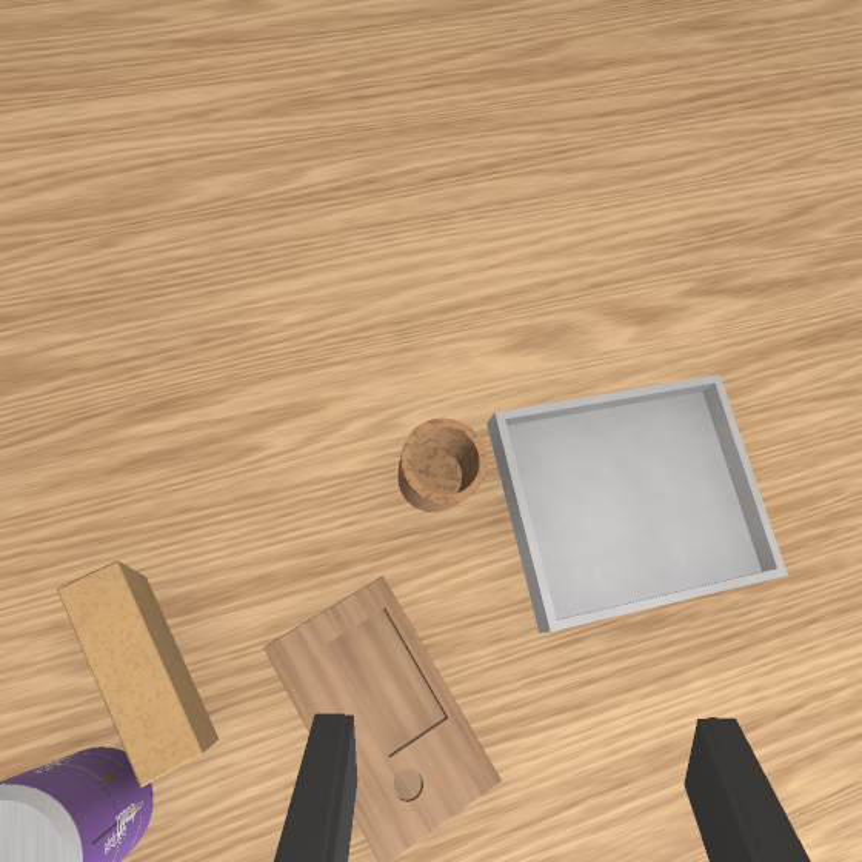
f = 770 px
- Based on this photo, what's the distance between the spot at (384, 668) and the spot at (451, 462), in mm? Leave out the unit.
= 118
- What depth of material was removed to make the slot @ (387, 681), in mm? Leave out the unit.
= 10
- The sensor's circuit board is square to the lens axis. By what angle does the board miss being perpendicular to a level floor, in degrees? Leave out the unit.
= 71
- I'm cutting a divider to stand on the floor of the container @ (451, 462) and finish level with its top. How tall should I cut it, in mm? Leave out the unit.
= 35
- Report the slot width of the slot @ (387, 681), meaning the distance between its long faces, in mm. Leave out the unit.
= 35
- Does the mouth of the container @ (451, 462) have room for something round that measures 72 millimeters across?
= No
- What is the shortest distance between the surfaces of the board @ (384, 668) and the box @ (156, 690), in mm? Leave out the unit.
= 38
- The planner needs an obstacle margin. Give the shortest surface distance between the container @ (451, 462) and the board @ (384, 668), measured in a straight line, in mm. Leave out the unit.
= 42
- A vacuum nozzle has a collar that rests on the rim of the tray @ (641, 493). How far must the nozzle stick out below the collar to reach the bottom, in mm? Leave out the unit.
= 16
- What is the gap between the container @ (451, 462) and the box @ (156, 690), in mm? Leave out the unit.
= 138
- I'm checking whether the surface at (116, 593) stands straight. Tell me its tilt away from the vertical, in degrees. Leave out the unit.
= 90
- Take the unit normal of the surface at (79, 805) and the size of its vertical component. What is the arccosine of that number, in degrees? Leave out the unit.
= 90
